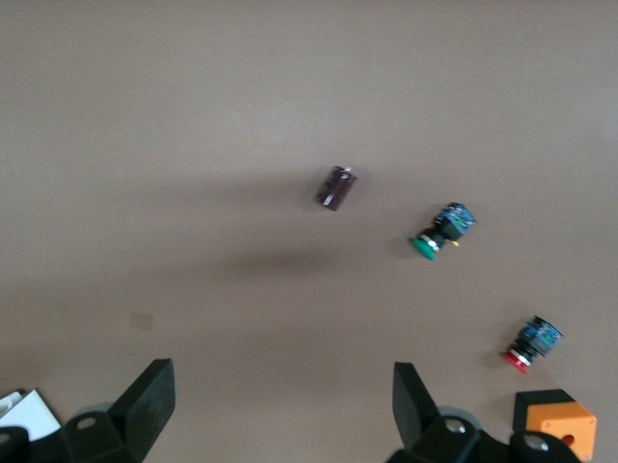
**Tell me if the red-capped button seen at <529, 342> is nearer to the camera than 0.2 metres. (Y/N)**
N

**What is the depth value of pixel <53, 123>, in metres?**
Somewhere near 0.452 metres.

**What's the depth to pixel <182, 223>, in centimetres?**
The camera is 48.5 centimetres from pixel <182, 223>.

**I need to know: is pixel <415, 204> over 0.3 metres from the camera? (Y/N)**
Y

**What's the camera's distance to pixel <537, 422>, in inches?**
20.5 inches, roughly.

